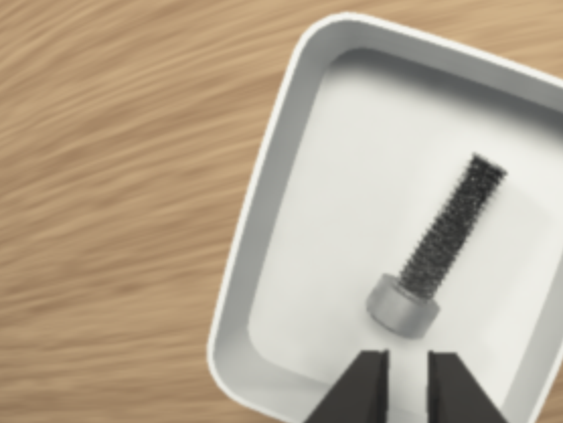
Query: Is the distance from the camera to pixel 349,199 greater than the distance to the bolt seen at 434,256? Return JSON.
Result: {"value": true}
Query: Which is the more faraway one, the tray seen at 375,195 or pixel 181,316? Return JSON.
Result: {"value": "pixel 181,316"}
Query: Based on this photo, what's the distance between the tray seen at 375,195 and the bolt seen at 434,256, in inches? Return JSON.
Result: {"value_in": 1.7}
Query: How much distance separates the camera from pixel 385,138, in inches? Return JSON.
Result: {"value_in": 8.9}
